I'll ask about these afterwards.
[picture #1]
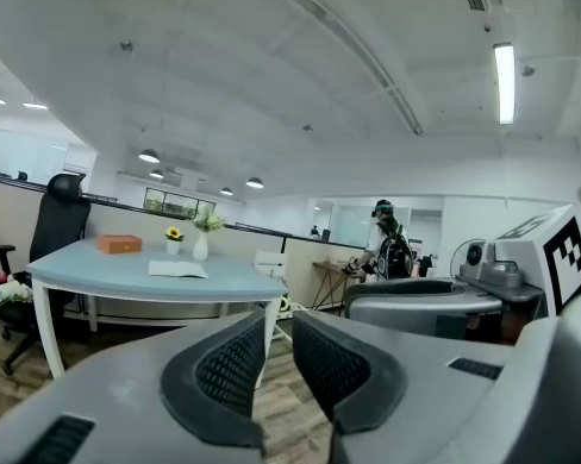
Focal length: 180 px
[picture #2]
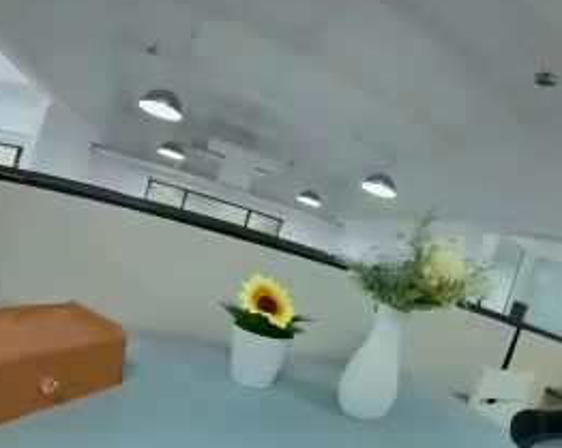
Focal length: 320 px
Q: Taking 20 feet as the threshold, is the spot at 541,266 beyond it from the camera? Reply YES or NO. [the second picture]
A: NO.
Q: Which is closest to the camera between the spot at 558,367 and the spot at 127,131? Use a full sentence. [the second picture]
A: Of the spot at 558,367 and the spot at 127,131, the one in front from the camera's view is the spot at 558,367.
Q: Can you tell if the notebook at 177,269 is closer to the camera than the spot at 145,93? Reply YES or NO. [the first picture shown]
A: YES.
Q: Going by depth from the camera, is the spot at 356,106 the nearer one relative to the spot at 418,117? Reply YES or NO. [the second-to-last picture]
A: NO.
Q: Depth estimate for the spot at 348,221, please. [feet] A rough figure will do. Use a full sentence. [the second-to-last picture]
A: The camera is separated from the spot at 348,221 by 18 feet.
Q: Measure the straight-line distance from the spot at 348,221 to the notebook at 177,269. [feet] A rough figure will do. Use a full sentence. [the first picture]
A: The actual distance between the spot at 348,221 and the notebook at 177,269 is close to 17 feet.
